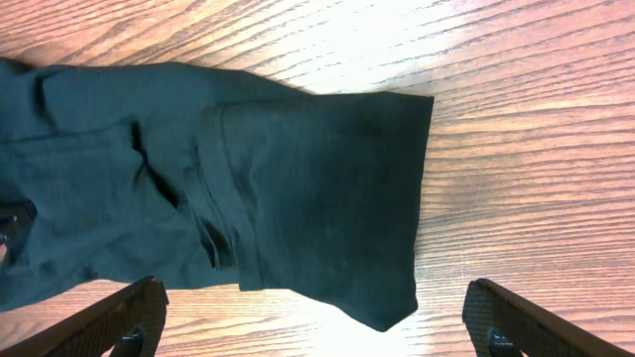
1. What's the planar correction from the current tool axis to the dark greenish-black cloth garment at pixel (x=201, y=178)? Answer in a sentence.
The gripper should go 8.5 centimetres to the left and 2.9 centimetres down.
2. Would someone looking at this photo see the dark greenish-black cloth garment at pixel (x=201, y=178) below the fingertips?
No.
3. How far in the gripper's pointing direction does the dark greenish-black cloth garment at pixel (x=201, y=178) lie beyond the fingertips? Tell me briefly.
14.5 centimetres in the pointing direction.
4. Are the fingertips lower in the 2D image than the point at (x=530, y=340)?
No.
